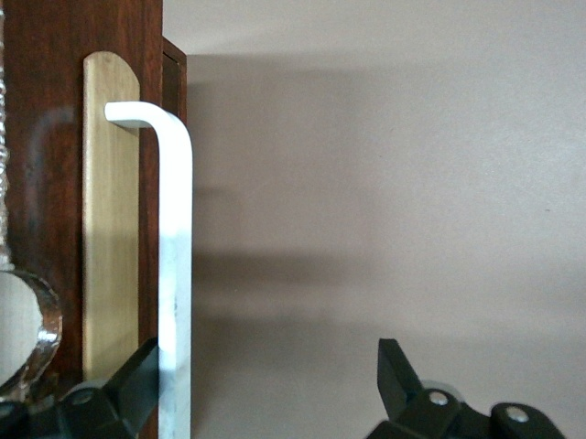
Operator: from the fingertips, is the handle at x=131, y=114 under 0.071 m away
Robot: No
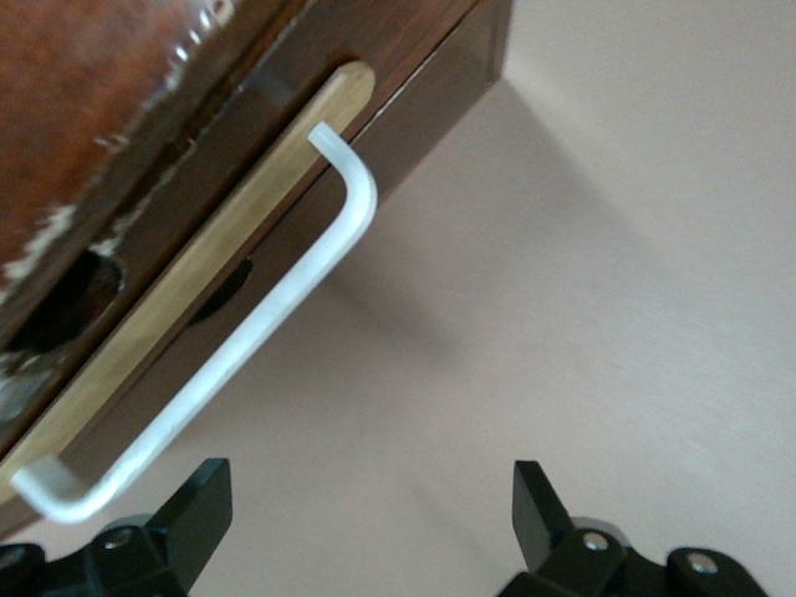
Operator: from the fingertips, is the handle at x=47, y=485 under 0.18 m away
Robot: Yes
